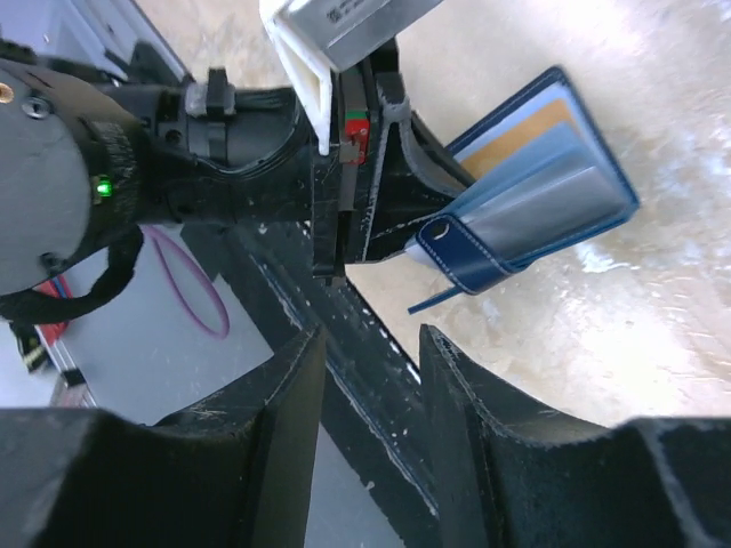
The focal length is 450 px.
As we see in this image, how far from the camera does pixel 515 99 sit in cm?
24.3

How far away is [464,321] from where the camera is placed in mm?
294

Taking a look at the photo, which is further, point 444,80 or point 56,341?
point 56,341

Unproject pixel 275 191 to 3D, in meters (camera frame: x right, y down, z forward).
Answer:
(-0.039, -0.036, 0.178)

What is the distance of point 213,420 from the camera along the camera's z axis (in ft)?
0.234

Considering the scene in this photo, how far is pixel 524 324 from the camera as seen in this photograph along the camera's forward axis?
10.65 inches

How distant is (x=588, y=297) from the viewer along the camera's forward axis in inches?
9.69

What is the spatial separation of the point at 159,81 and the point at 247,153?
31.9cm

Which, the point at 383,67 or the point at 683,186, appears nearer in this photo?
the point at 383,67

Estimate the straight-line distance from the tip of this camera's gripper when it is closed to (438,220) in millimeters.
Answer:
76

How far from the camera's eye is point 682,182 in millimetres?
212

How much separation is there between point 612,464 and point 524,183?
168mm

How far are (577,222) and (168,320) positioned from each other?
444 millimetres

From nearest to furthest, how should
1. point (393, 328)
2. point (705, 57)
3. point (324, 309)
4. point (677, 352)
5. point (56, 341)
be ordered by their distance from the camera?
point (705, 57) < point (677, 352) < point (393, 328) < point (324, 309) < point (56, 341)

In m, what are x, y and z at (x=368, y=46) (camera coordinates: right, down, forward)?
(-0.002, -0.064, 0.123)

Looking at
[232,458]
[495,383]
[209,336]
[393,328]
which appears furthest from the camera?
[209,336]

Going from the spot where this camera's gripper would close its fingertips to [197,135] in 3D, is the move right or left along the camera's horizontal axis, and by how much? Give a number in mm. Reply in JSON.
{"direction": "left", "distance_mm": 65}

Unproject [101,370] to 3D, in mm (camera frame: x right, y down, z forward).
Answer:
(-390, 128, 634)

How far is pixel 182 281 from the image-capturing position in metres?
0.466

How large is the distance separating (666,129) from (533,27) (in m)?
0.086

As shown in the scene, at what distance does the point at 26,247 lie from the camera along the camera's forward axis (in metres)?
0.105

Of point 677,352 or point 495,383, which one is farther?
point 677,352

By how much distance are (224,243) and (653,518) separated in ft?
1.366

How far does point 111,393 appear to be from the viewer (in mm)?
628

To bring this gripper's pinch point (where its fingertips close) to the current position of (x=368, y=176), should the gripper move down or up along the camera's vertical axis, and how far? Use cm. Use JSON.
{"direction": "up", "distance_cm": 5.8}

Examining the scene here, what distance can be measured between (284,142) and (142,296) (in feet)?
1.416

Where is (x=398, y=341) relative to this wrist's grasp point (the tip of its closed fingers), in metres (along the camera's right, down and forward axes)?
(0.019, 0.027, 0.179)
